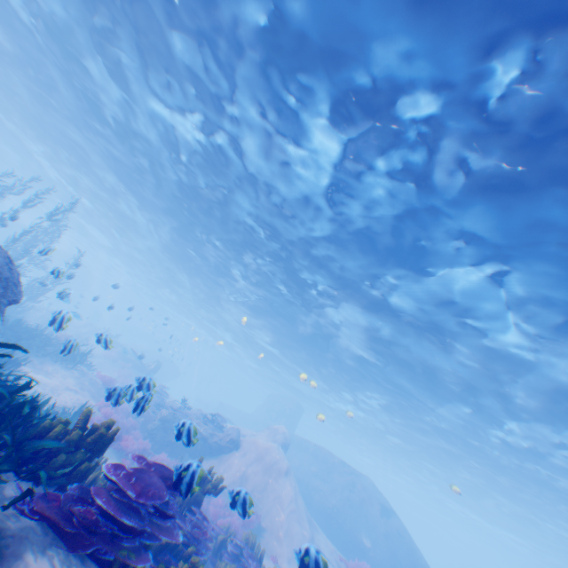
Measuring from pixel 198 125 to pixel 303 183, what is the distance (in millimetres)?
5851

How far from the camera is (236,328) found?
3681 centimetres

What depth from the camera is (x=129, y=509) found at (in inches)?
161

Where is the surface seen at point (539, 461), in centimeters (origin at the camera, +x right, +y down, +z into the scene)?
(1749, 1214, 1947)

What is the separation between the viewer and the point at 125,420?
14.5 metres

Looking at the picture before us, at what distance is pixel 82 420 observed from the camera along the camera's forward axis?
16.6 ft

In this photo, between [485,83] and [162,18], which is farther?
[162,18]

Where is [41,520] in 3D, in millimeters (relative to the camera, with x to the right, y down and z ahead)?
(-2826, 2754, 3307)

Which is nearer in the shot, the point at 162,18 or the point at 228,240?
the point at 162,18

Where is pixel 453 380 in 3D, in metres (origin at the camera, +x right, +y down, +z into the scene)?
(10.62, 6.05, 17.84)

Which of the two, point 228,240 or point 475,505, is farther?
point 475,505

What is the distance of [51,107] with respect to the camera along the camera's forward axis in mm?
20047

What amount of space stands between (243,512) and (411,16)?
11793 millimetres

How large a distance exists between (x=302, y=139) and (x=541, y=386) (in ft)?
53.2

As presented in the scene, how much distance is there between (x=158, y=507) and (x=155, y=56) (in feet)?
50.3

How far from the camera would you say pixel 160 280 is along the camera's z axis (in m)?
40.1

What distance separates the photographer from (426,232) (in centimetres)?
1104

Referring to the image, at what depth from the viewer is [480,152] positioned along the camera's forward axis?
815cm

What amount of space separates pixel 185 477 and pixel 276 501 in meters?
13.1

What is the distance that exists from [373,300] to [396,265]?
345 centimetres

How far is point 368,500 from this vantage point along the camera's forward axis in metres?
22.4

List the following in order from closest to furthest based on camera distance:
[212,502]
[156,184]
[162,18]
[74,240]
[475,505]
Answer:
[162,18]
[212,502]
[156,184]
[475,505]
[74,240]

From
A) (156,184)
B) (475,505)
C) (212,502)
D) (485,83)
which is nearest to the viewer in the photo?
(485,83)
